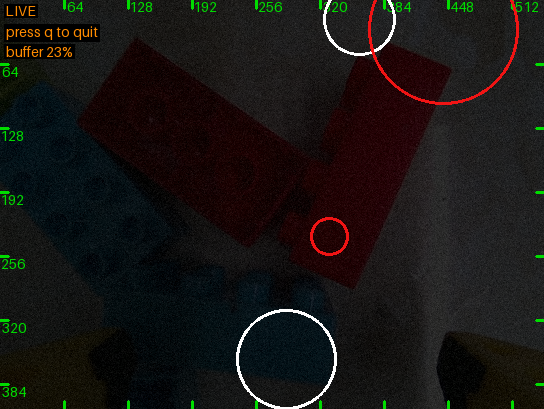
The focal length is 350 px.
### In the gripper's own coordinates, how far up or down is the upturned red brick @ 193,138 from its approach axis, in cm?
up 4.6 centimeters

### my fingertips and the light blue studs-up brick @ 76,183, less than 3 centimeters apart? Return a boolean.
false

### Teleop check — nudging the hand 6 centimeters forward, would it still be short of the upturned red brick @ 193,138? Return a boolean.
false

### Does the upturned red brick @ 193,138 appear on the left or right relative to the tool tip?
left

